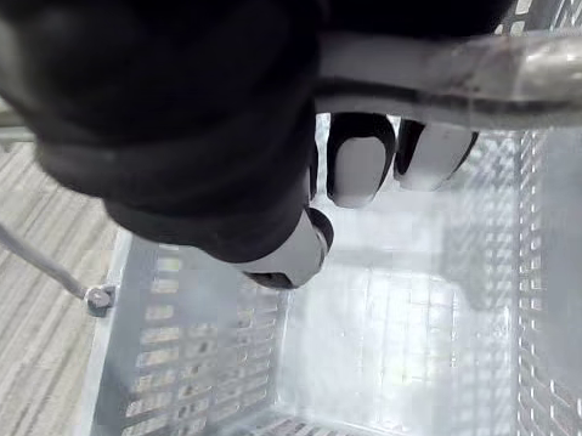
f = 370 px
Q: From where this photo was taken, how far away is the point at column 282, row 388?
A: Looks like 355 millimetres.
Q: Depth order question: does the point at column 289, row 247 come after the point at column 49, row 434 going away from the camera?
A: No.
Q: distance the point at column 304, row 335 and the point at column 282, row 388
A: Looks like 52 millimetres.
